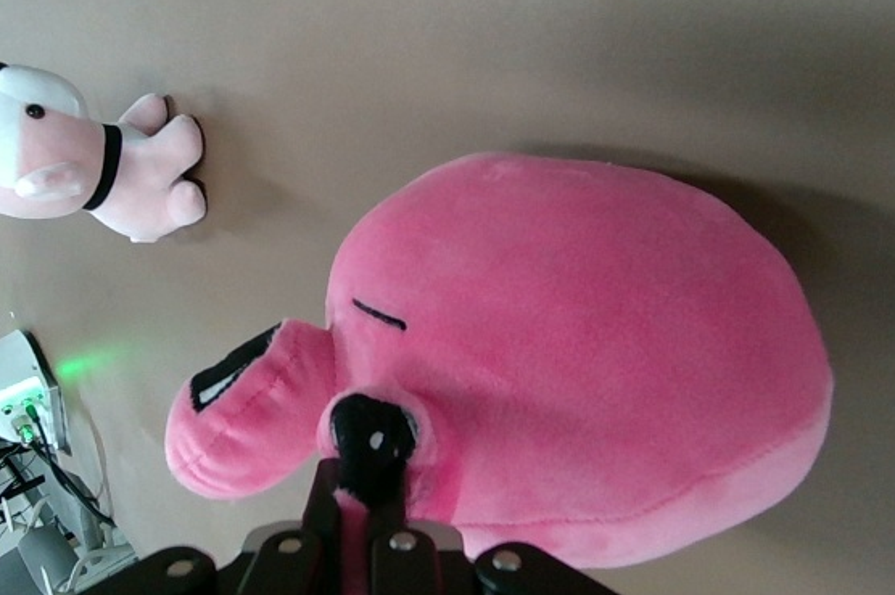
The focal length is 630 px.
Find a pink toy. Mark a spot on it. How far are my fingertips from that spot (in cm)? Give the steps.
Where the fingertips would meet: at (362, 493), depth ≈ 16.4 cm
Pink toy: at (598, 351), depth ≈ 17.4 cm
Ahead = object depth - fingertip depth = 17.4 - 16.4 = 1.0 cm
Right of the fingertips ≈ 6.5 cm
Down from the fingertips ≈ -3.6 cm
Total distance = sqrt(ahead^2 + right^2 + down^2) = sqrt(1.0^2 + 6.5^2 + (-3.6)^2) = 7.5 cm
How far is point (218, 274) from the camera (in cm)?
56.6
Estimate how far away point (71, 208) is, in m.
0.474
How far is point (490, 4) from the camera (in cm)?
30.1
